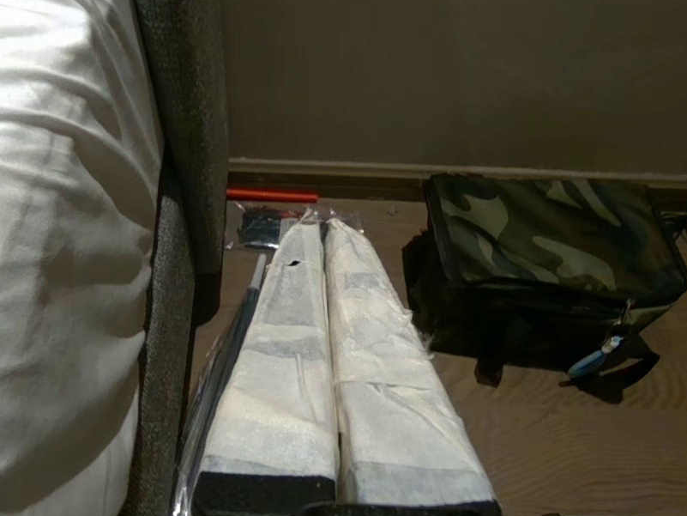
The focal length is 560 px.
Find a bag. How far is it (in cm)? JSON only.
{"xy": [547, 270], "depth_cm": 69.8}
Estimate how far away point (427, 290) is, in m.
0.783
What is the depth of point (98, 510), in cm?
32.3
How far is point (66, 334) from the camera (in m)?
0.292
